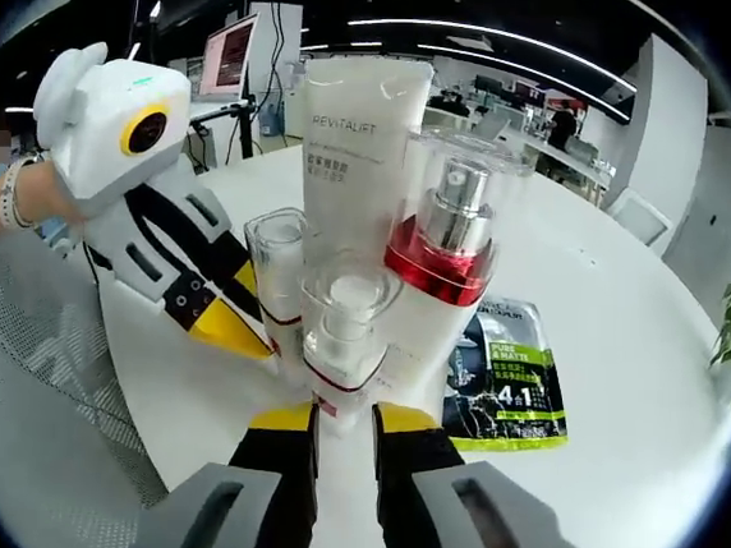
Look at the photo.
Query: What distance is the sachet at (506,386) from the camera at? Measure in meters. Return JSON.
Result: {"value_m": 0.183}
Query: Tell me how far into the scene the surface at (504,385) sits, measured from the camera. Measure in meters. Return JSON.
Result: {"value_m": 0.184}
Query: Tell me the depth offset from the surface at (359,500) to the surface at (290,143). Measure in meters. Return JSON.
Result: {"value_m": 3.015}
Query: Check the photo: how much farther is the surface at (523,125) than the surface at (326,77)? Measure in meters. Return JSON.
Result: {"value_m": 2.336}
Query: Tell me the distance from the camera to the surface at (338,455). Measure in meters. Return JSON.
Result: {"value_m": 0.141}
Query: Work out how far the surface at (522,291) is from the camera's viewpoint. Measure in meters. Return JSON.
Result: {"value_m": 0.279}
